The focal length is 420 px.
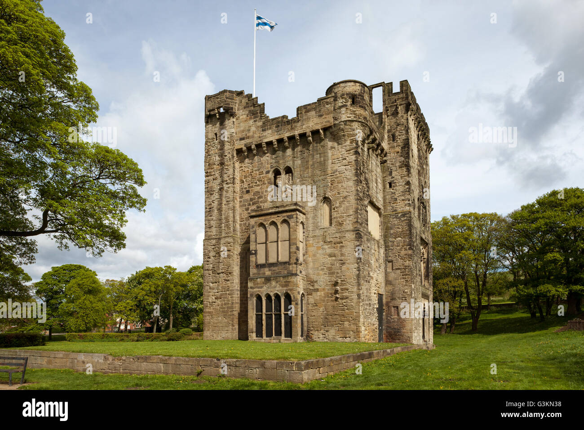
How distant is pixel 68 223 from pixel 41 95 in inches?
251

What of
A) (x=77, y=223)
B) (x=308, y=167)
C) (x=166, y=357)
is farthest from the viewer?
(x=308, y=167)

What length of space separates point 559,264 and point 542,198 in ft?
24.6

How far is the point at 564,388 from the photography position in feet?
32.9

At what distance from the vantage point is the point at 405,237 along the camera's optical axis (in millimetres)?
27797

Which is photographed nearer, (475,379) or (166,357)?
(475,379)

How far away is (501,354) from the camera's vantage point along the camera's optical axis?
59.7 feet

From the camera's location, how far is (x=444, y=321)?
157 ft

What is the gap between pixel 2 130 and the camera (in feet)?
63.1

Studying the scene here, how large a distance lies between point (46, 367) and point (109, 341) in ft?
82.8

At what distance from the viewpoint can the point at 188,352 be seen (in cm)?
1478

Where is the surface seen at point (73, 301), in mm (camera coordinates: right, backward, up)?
(-27716, -53656, -10888)

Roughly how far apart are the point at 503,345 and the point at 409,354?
10320 mm

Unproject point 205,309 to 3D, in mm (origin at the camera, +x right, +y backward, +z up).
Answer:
(-5529, -27250, -6078)

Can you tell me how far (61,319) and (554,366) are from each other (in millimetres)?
54479

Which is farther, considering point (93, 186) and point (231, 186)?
point (231, 186)

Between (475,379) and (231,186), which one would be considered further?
(231,186)

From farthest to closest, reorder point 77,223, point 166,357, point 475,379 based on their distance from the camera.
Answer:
point 77,223 → point 166,357 → point 475,379

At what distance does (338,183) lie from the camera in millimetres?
24641

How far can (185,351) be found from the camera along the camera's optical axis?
50.8 feet

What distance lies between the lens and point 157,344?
2083 cm

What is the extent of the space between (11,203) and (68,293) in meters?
36.3

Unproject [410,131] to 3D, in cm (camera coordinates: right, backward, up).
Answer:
(833, -2984, 590)
